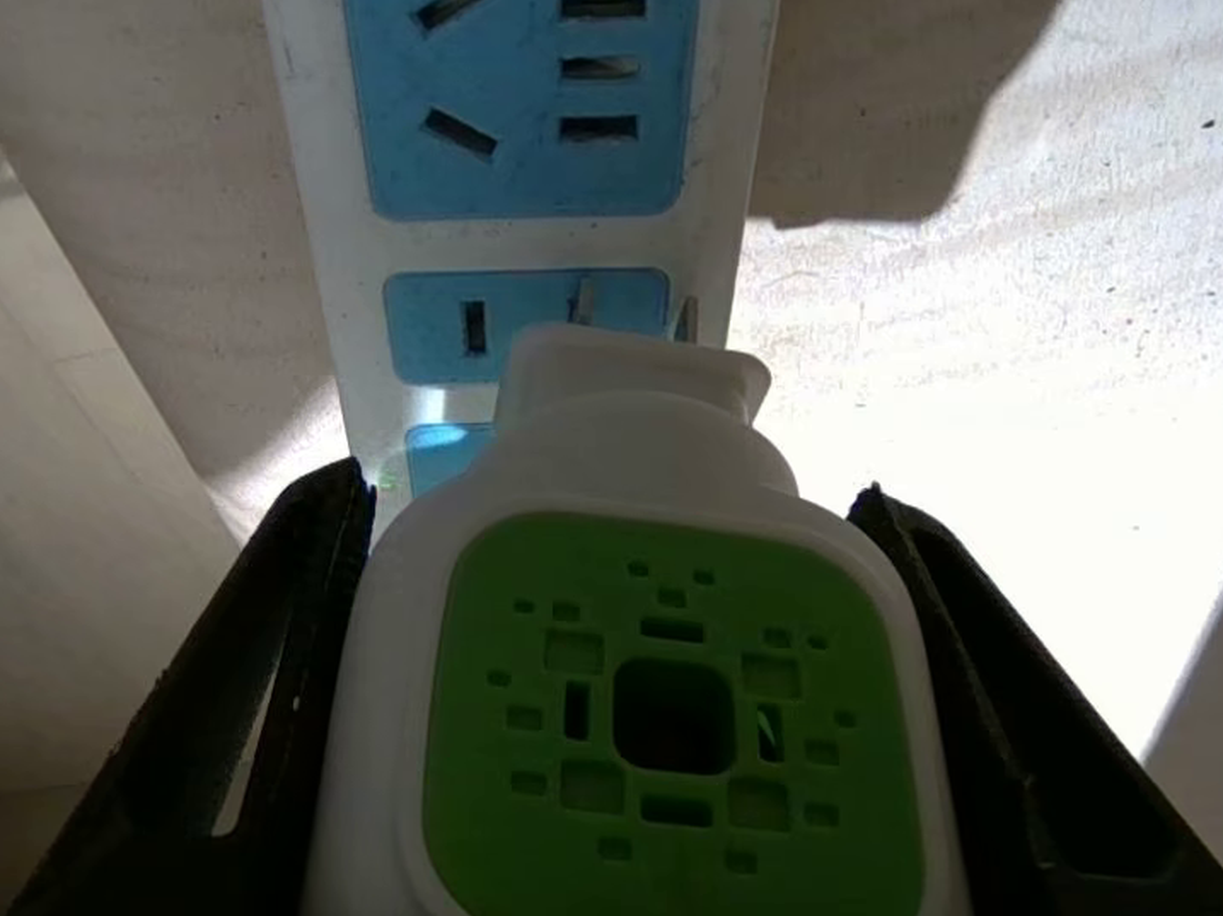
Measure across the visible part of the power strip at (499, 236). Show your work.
Real span ≈ 5.4 cm
Endpoints: (309, 236), (741, 236)
Span in pixels = 741 − 309 = 432 px
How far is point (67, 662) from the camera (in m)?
1.69
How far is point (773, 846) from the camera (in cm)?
8.1
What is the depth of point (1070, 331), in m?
0.18
